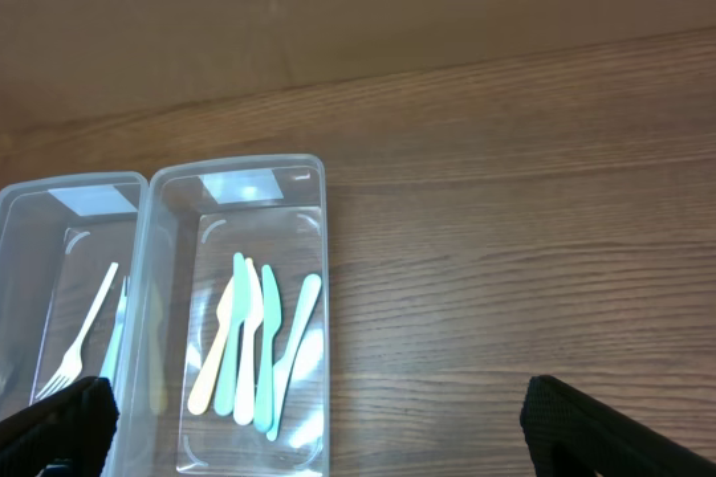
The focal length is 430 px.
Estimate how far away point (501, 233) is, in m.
0.471
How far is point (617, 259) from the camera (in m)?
0.442
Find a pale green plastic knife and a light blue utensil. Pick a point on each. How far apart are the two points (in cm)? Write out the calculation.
Pale green plastic knife: at (271, 289), depth ≈ 47.8 cm
Light blue utensil: at (312, 284), depth ≈ 47.6 cm
Difference in the image plane ≈ 4.6 cm
Depth difference = 47.8 - 47.6 = 0.2 cm
Straight-line distance = sqrt(difference in the image plane^2 + depth difference^2) = sqrt(4.6^2 + 0.2^2) = 4.6 cm
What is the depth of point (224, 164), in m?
0.447
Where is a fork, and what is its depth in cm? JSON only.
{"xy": [68, 371], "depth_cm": 49.3}
